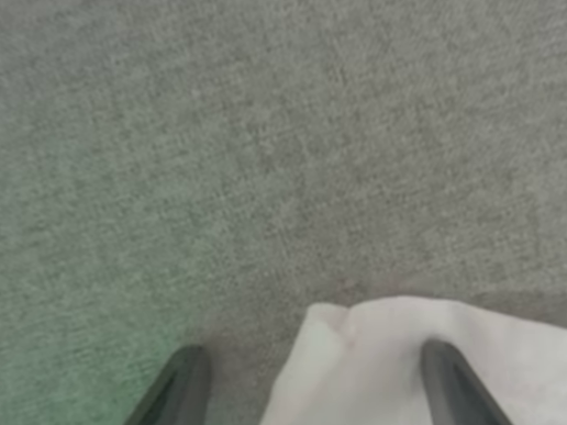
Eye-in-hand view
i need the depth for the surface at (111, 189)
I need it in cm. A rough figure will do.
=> About 10 cm.
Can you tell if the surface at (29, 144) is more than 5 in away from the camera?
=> No.
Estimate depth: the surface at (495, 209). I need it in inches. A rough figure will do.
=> About 4 in.
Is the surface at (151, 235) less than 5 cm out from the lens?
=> No.
